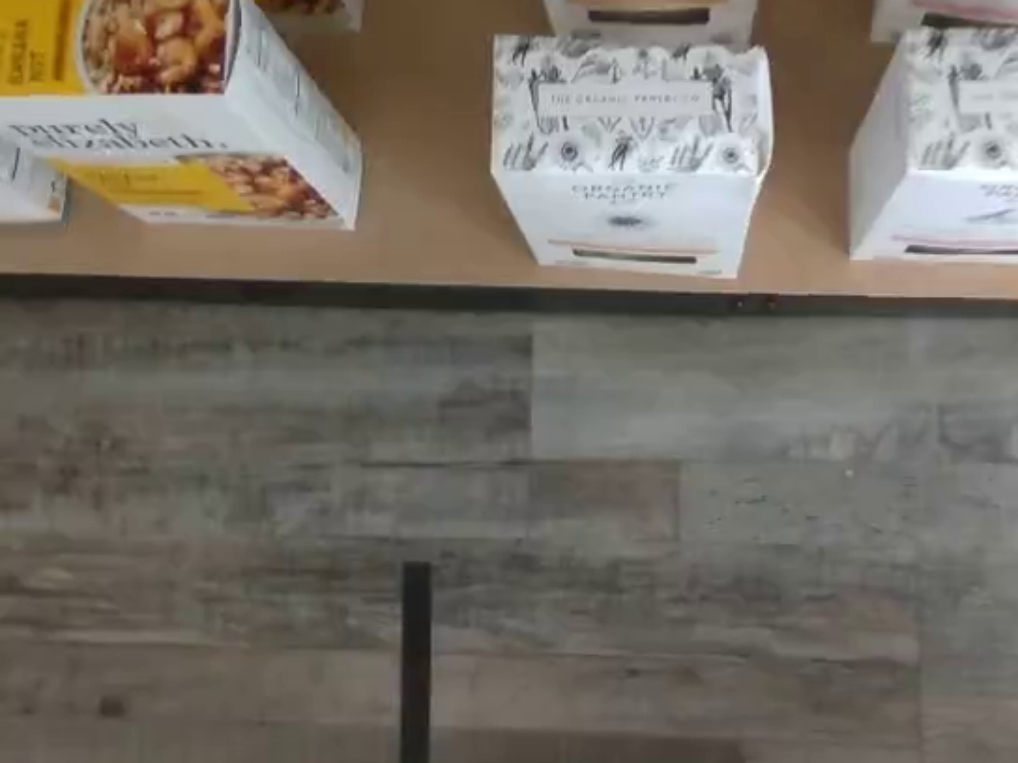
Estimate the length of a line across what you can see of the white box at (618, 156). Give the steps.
Physical size: about 12.2 cm
Endpoints: (493, 150), (767, 165)
Apparent size = sqrt((767 - 493)^2 + (165 - 150)^2) = 274 px
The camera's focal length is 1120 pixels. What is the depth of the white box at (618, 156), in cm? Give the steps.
Depth = focal length * physical size / apparent size = 1120 * 12.2 / 274 = 49.9 cm
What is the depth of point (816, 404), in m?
0.732
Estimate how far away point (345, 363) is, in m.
0.756
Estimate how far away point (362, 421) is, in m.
0.750
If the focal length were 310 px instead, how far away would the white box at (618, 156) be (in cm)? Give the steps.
Depth = focal length * physical size / apparent size = 310 * 12.2 / 274 = 13.8 cm
